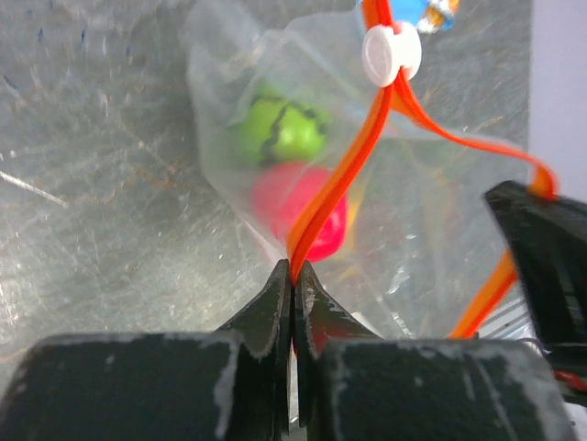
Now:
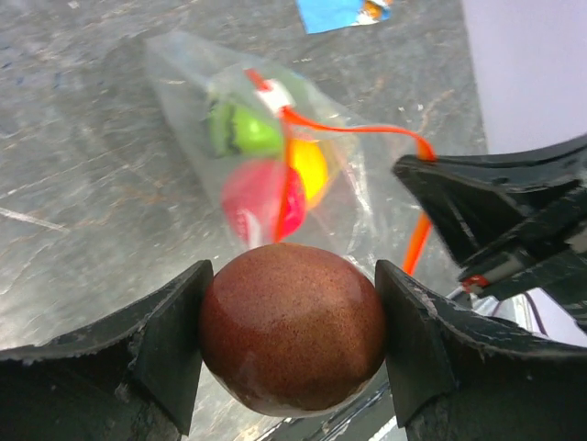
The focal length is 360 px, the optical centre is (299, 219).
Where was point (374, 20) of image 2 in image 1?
[434, 29]
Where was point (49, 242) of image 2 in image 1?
[46, 213]
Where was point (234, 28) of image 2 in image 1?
[284, 12]
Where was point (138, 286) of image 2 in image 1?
[131, 274]
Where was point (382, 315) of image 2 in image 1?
on the gripper
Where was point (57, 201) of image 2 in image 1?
[60, 171]
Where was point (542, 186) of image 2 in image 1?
out of view
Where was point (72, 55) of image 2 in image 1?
[104, 13]
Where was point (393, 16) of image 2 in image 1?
[456, 27]
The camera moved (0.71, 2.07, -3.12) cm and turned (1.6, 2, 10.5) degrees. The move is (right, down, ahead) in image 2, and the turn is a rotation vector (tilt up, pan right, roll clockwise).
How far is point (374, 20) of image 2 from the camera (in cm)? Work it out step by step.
In image 1: (434, 29)
Lens distortion: small
Without the rotation = (434, 29) rotated by (-1.6, -2, -10.5) degrees = (383, 24)
Parallax in x = 383 - 374 = 9 px, too small to triangulate
Estimated depth ≈ 51.2 cm
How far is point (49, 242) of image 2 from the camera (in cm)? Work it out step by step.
In image 1: (46, 213)
Lens distortion: small
Without the rotation = (46, 213) rotated by (-1.6, -2, -10.5) degrees = (31, 272)
Parallax in y = 272 - 242 = 30 px
Pixels from centre = 272 - 219 = 53 px
Depth = (focal length * move down - pixels from centre * move ahead) / parallax = (360 * 2.07 - 53 * (-3.12)) / 30 = (745.2 - (-165.36)) / 30 = 910.56 / 30 = 30.4 cm
